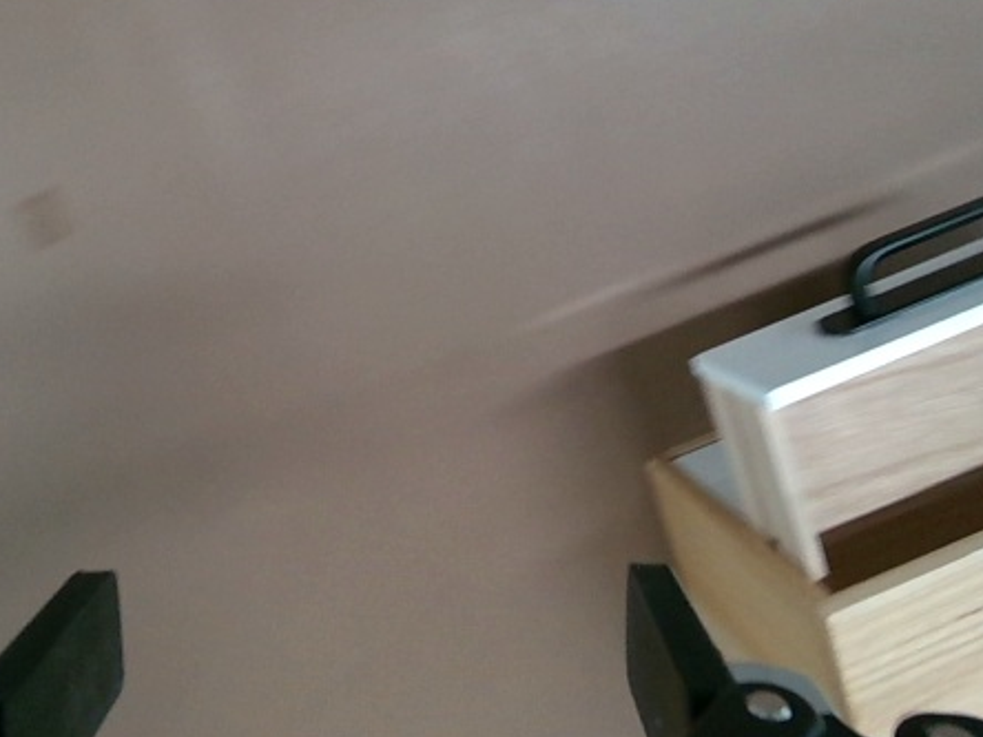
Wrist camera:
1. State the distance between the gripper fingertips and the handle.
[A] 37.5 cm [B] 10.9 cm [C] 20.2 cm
[A]
